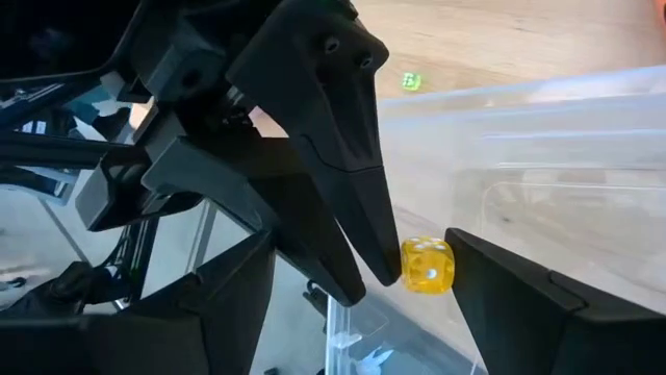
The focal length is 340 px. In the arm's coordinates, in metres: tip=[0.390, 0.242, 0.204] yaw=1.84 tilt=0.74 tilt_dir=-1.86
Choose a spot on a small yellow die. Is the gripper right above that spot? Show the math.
Small yellow die: pixel (427, 265)
Going straight down, the gripper lands at: (364, 243)
Offset right in the picture ≈ 0.018 m
Offset up in the picture ≈ -0.005 m
Picture right, in the arm's axes = (cos(yaw), sin(yaw)) = (cos(1.84), sin(1.84)) = (-0.266, 0.964)
Picture up, in the arm's axes = (-sin(yaw), cos(yaw)) = (-0.964, -0.266)
Move = offset right * picture right + offset up * picture up = 0.018 * (-0.266, 0.964) + (-0.005) * (-0.964, -0.266) = (0.000, 0.019) m
New position = tip + move = (0.390, 0.242) + (0.000, 0.019) = (0.390, 0.261) m
Distance to move = sqrt(0.000^2 + 0.019^2) = 0.019 m
Lined up (within 0.02 m)? 0.019 < 0.02, so yes
